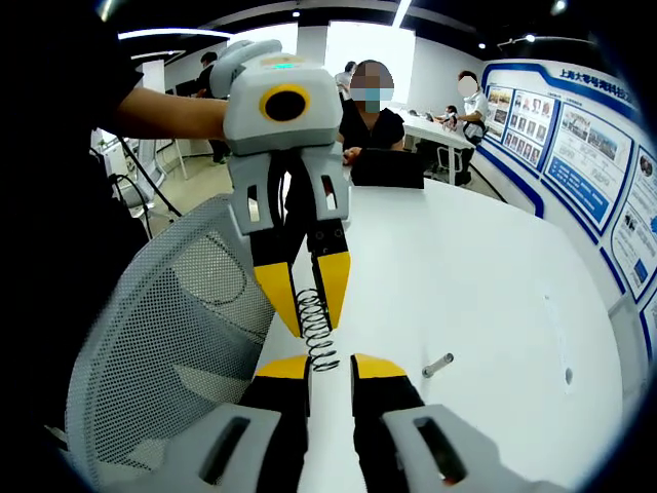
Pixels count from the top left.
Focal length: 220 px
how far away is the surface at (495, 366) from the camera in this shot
Close to 9.1 inches.
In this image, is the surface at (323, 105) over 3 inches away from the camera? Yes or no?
yes
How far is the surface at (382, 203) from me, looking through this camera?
I'd say 20.6 inches.
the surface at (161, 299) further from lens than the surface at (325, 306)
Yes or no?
yes
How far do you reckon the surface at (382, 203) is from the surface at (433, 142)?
About 83.3 inches apart.
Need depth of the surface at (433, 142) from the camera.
The camera is 78.8 inches from the surface at (433, 142).
